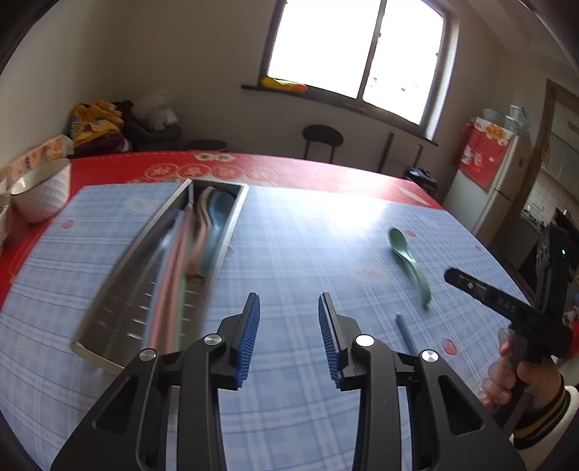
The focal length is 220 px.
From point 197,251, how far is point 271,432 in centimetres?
18.6

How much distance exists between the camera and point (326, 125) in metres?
1.236

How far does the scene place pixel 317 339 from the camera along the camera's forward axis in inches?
7.52

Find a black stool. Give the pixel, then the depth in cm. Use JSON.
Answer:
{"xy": [322, 136], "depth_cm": 119.3}

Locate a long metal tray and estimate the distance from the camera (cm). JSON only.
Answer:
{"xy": [231, 226], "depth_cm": 23.5}

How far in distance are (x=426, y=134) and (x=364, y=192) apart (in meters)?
1.598

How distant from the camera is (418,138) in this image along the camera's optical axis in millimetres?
1395

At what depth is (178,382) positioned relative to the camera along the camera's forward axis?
0.061m

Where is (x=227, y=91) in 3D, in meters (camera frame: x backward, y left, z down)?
(-0.985, 0.330, -0.815)

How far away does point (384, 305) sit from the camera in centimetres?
23.8

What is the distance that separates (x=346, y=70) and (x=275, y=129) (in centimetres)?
68.0

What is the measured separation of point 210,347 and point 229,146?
1.296 metres

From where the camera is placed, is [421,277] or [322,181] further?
[322,181]

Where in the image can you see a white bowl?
(40, 192)

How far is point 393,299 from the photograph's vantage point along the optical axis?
24.9 centimetres

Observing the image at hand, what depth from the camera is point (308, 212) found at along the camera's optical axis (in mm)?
376

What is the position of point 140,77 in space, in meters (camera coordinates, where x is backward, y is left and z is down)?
(-0.768, 0.811, -0.898)

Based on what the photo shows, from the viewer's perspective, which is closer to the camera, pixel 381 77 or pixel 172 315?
pixel 172 315

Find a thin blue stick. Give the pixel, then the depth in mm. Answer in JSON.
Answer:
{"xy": [405, 331], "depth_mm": 210}

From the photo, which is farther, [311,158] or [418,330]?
[311,158]

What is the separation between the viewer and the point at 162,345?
15.0 centimetres
